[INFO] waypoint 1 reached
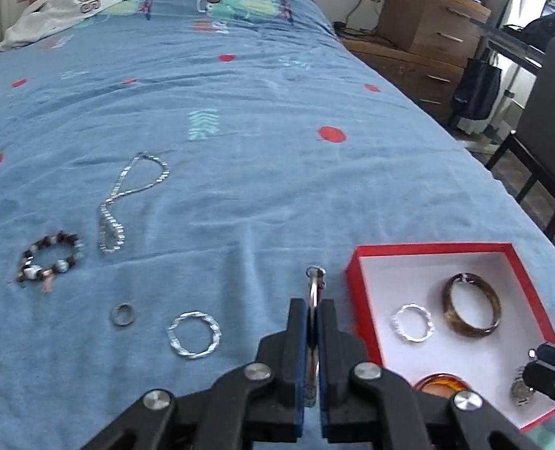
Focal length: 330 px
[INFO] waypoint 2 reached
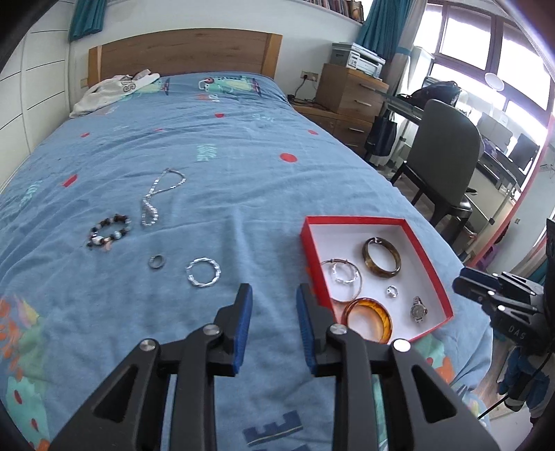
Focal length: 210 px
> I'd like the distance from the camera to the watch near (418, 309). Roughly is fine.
25 cm.
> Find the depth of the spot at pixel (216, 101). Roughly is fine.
85 cm.
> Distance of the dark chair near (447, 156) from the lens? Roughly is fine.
71 cm.
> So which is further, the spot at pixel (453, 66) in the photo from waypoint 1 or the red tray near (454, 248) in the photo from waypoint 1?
The spot at pixel (453, 66) in the photo from waypoint 1.
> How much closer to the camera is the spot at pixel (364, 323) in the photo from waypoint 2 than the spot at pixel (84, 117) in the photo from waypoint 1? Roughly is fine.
20 cm.
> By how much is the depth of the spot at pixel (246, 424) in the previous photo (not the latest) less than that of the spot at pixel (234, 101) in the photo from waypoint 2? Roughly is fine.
85 cm.
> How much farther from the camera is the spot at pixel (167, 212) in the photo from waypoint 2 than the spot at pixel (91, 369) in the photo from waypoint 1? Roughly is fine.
9 cm.
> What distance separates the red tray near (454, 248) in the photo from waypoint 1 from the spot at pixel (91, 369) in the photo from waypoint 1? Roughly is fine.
36 cm.
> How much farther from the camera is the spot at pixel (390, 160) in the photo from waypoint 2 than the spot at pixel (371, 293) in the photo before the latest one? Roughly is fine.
141 cm.
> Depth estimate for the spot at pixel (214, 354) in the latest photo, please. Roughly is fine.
7 cm.
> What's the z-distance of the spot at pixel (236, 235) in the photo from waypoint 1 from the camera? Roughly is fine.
31 cm.
